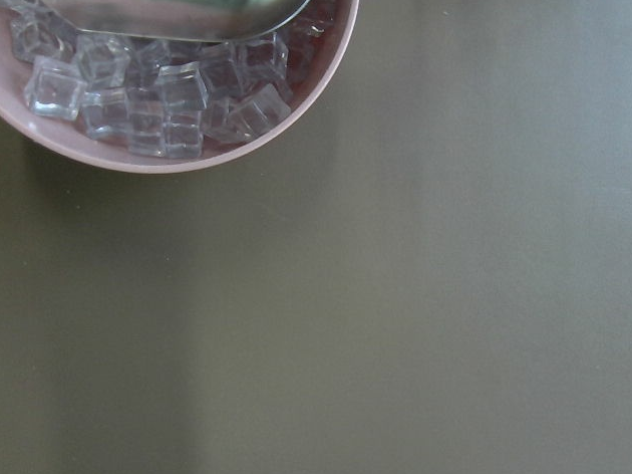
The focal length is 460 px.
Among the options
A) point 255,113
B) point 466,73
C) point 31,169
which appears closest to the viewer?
point 255,113

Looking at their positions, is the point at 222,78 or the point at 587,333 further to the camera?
the point at 587,333

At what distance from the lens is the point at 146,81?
25.7 cm

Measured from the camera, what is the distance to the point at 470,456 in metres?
0.33

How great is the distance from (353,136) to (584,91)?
0.18 metres

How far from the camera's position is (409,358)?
0.33 m

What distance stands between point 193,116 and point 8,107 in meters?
0.09

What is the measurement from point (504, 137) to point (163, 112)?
23.4cm

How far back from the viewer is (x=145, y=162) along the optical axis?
235 millimetres

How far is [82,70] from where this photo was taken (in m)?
0.25

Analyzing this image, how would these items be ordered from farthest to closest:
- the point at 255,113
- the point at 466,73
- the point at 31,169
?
the point at 466,73 → the point at 31,169 → the point at 255,113

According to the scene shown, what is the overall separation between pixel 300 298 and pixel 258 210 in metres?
0.07

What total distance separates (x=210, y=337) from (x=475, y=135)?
234 mm

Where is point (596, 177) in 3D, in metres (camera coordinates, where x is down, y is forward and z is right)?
(-0.044, 0.342, 0.208)

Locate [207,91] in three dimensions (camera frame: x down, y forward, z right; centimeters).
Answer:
(-8.1, 25.8, -6.0)

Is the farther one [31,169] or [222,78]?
[31,169]

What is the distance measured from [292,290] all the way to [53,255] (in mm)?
158

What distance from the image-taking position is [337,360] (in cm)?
32.2

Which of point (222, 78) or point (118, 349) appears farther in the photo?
point (118, 349)

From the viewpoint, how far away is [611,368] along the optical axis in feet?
1.13

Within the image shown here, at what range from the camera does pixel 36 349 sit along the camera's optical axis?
11.88 inches

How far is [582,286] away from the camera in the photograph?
341mm

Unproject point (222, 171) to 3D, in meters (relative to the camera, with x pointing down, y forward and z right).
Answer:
(-0.044, 0.314, -0.063)
